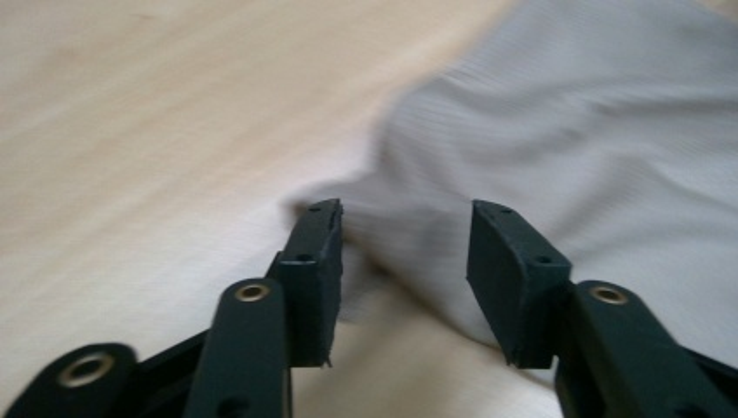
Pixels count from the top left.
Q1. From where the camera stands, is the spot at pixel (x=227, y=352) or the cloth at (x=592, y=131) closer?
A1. The spot at pixel (x=227, y=352)

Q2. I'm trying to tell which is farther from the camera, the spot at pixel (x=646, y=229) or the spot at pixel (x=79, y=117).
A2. The spot at pixel (x=79, y=117)

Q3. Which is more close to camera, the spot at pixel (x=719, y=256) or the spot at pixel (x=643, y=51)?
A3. The spot at pixel (x=719, y=256)

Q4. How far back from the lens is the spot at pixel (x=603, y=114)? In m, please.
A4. 0.167 m

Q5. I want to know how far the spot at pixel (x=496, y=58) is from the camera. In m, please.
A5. 0.182 m

